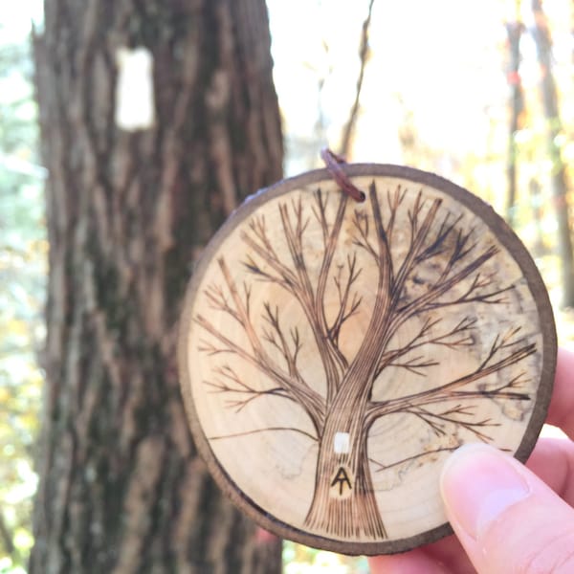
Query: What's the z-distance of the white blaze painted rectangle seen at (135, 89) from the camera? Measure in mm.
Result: Roughly 1485 millimetres from the viewpoint.
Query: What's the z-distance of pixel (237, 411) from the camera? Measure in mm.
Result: Roughly 1105 millimetres from the viewpoint.
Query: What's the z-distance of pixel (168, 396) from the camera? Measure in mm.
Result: Roughly 1490 millimetres from the viewpoint.
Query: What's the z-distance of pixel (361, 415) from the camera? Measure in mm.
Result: Roughly 1102 millimetres from the viewpoint.
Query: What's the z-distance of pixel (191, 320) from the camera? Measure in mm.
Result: Roughly 1108 millimetres from the viewpoint.
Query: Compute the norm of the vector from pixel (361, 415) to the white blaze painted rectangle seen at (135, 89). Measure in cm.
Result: Straight line: 77.6 centimetres.
